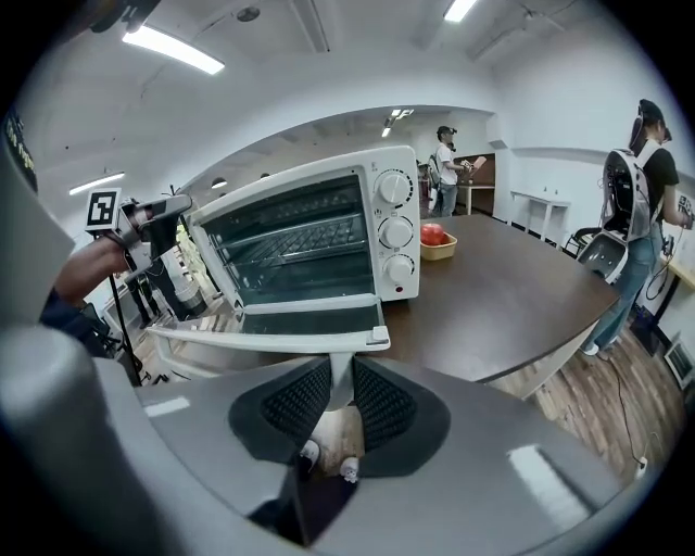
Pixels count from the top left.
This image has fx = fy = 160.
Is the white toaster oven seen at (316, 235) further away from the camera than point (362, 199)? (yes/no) Yes
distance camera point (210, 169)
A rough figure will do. 248 centimeters
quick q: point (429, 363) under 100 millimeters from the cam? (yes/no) No
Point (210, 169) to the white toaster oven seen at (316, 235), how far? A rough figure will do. 416 centimeters
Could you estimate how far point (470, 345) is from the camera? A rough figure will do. 21 centimeters
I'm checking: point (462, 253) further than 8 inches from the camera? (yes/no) Yes
